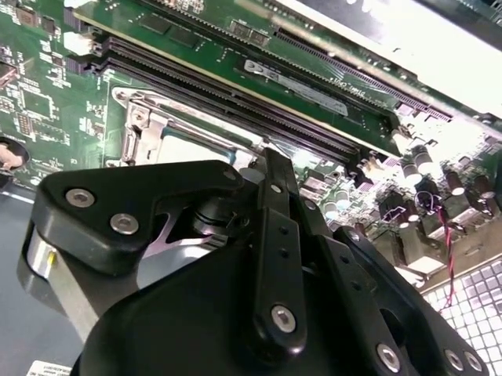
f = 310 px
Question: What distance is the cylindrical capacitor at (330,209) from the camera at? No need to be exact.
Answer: Approx. 20cm.

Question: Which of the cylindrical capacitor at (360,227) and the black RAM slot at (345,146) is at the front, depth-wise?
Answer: The black RAM slot.

